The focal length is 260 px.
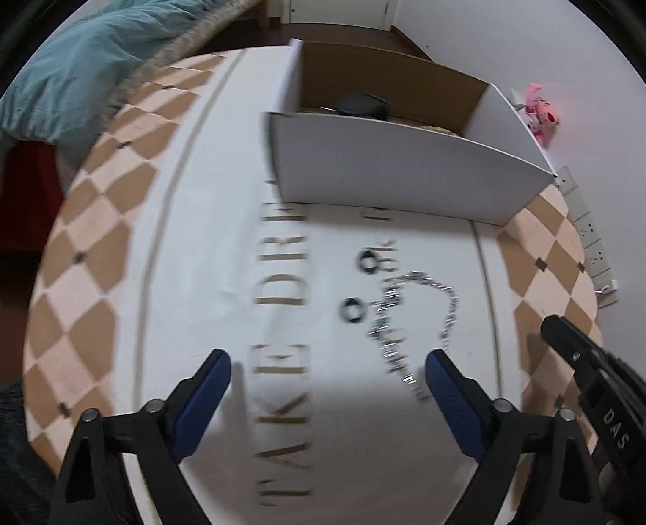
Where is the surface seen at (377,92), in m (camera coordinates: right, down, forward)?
(0.047, -0.153, 0.193)

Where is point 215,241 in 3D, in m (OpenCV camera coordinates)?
(-0.066, -0.013, 0.151)

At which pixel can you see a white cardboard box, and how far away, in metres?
(401,177), 0.140 metres

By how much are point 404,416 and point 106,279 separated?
209mm

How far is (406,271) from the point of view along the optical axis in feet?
0.50

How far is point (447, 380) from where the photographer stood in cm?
8.6

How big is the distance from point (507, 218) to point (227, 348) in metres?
0.22

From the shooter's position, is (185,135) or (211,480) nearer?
(211,480)

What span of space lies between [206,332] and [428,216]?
0.530ft

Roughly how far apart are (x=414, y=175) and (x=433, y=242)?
50mm

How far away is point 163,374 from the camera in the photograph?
116mm

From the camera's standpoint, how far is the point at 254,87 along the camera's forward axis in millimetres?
227

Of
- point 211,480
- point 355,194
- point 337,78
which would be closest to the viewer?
point 211,480

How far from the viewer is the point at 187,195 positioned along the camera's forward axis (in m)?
0.16

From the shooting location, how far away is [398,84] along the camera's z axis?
18.3 cm

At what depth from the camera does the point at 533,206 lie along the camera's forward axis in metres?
0.20

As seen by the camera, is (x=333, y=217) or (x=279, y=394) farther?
(x=333, y=217)

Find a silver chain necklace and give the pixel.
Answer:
(391, 296)

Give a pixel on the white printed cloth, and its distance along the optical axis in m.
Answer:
(224, 253), 0.148 m

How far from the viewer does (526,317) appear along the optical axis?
14.7cm
